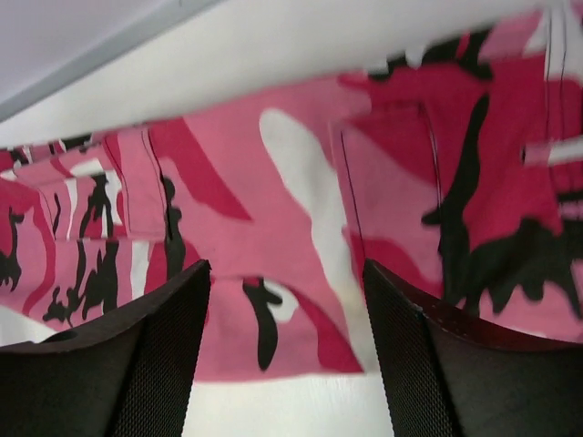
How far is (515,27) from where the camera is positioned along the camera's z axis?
192 millimetres

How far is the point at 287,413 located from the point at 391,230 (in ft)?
0.621

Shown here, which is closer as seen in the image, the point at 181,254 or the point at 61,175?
the point at 181,254

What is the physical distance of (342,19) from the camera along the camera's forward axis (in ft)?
0.839

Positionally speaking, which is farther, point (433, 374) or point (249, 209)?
point (249, 209)

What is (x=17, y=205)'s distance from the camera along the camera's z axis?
0.461m

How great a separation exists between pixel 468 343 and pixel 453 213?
0.521 feet

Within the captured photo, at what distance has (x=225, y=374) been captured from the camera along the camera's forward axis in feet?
0.947

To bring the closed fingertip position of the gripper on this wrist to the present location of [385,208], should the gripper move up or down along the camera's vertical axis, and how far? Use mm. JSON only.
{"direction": "up", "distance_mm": 28}

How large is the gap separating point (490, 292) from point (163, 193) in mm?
255

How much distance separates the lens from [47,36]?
36.7 centimetres

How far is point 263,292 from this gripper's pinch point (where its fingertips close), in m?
0.132

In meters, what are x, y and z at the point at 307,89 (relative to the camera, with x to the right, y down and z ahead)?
(0.011, -0.082, 0.224)

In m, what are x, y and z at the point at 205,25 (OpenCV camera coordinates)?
(-0.074, -0.170, 0.310)

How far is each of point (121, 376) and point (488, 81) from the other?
0.713 feet

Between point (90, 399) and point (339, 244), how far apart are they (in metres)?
0.194

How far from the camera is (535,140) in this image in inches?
7.58

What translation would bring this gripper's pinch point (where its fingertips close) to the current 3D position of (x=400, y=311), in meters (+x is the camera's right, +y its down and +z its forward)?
(0.033, 0.006, -0.048)

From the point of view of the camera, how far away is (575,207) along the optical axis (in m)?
0.187

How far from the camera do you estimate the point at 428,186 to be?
8.08 inches

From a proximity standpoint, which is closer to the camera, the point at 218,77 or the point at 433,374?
the point at 433,374

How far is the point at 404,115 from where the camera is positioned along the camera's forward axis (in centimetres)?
20.1

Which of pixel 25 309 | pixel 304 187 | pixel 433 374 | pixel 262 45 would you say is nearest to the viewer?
pixel 433 374

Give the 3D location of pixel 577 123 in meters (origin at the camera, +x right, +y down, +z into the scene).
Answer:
(0.150, -0.050, 0.184)

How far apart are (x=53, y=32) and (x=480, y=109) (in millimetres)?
406

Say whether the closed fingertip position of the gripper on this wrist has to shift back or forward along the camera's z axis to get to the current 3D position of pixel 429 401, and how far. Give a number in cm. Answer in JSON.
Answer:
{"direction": "back", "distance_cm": 6.8}

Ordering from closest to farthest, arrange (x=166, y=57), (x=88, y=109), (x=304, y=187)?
(x=304, y=187), (x=166, y=57), (x=88, y=109)
